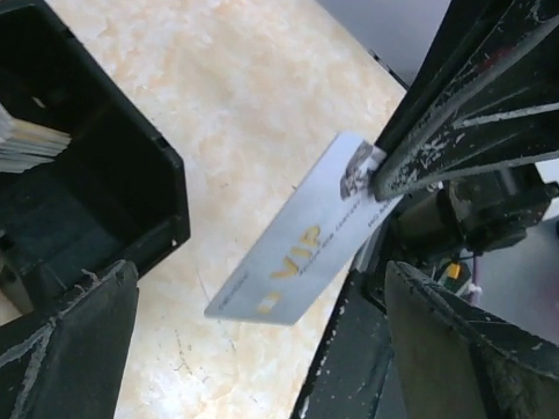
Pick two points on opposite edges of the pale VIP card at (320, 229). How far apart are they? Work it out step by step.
True size ≈ 8.3 cm
Endpoints: (251, 321), (380, 152)
Apparent size = sqrt((380 - 251)^2 + (321 - 152)^2) = 213 px
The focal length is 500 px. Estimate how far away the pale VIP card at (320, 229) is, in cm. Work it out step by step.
Distance from the camera = focal length * true size / apparent size = 500 * 8.3 / 213 = 19.5 cm
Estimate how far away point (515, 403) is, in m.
0.073
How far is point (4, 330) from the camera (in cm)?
9.3
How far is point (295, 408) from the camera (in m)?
0.380
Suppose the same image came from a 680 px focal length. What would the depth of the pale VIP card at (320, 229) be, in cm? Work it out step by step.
Distance from the camera = focal length * true size / apparent size = 680 * 8.3 / 213 = 26.5 cm
